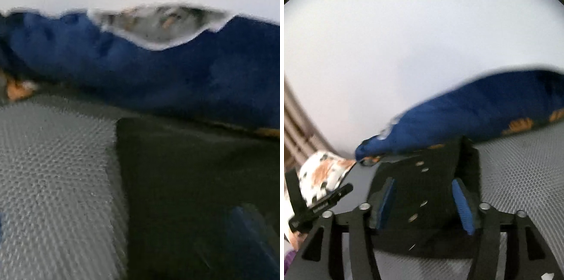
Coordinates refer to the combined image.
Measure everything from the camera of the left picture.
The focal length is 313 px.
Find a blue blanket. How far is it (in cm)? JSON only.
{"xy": [215, 72], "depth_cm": 25.4}
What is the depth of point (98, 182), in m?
0.24
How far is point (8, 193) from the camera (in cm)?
21.9
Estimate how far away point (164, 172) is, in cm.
22.2
